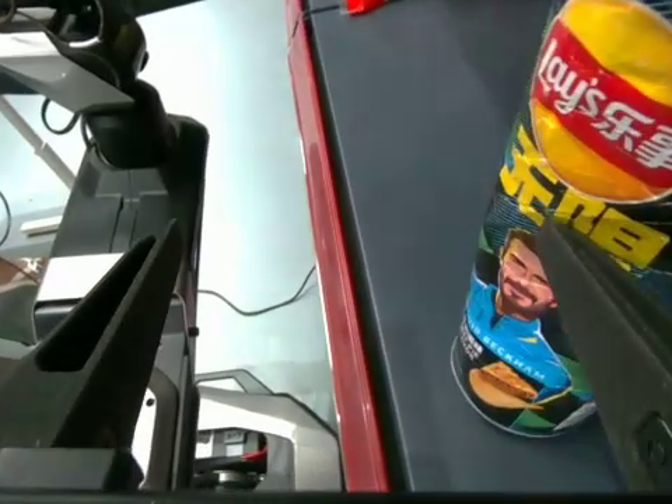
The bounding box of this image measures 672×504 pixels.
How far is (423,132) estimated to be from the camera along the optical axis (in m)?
0.347

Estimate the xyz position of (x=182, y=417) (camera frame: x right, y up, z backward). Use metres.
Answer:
(-0.143, -0.154, -0.420)

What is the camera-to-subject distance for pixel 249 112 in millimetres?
1850

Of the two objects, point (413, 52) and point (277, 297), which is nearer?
point (413, 52)

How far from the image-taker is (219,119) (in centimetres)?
186.5

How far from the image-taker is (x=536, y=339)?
15.7cm

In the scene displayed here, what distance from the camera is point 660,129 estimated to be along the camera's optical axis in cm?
9.1

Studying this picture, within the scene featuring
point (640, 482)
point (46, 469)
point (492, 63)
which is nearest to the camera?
point (46, 469)

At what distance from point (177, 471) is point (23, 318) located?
4.260ft

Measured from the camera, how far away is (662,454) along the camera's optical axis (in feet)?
0.250

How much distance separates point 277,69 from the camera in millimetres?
1975

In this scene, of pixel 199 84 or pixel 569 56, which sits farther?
pixel 199 84

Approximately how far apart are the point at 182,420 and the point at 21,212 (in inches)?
62.18

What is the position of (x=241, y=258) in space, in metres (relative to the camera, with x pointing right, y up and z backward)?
(-0.305, -0.022, -1.460)

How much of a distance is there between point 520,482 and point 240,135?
173.8cm

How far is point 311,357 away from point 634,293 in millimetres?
1179

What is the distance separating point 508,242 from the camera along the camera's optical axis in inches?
5.56

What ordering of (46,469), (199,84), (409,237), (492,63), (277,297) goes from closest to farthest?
(46,469)
(409,237)
(492,63)
(277,297)
(199,84)

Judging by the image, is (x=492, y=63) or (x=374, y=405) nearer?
(x=374, y=405)

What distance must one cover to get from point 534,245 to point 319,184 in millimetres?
219

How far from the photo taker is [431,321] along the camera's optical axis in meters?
0.259

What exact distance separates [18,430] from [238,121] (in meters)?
1.887

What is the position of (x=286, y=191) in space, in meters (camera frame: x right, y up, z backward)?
(-0.174, 0.209, -1.579)
